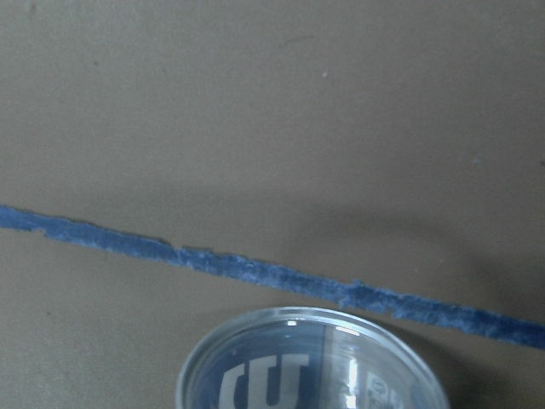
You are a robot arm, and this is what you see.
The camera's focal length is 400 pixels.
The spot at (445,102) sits 4.9 in from the camera.
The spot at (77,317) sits 6.6 in from the camera.
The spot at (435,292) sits 5.5 in from the camera.
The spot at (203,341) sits 6.0 in from the camera.
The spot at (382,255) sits 5.5 in from the camera.
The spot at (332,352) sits 5.9 in from the camera.
